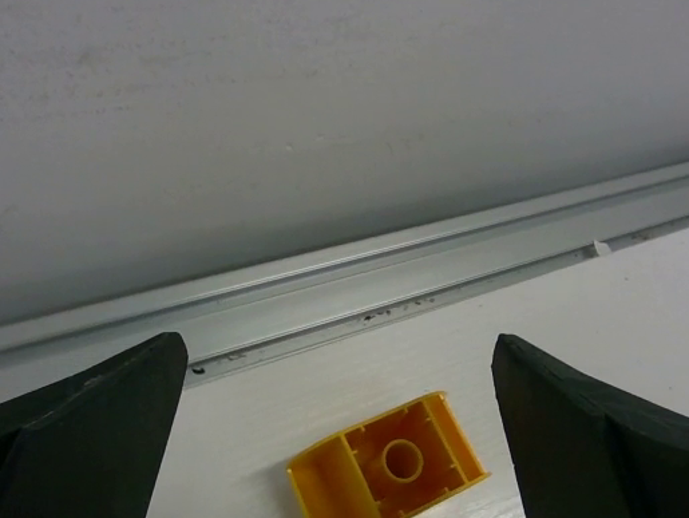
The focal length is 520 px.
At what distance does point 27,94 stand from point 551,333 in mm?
225

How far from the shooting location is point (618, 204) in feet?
1.087

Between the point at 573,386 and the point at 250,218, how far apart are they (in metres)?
0.181

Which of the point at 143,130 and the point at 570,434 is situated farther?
the point at 143,130

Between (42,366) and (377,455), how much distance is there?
139 mm

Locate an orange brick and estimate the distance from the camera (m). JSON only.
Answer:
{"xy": [387, 471], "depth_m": 0.156}

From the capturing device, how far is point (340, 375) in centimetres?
21.0

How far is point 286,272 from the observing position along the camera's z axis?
0.839ft

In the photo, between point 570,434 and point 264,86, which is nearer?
point 570,434

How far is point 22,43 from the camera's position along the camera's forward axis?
0.153 meters

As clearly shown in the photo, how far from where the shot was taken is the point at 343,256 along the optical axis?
0.878ft

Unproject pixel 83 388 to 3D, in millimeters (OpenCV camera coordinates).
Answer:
(-52, 26, 103)

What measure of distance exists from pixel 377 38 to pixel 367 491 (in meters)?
0.159

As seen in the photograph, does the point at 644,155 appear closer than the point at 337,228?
No

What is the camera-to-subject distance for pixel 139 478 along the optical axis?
0.395 ft

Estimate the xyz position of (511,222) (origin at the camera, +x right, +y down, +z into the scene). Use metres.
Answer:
(0.097, -0.021, 0.305)

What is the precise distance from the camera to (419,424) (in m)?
0.171

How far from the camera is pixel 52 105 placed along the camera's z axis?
170mm

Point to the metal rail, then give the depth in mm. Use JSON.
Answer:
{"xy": [367, 287], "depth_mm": 257}
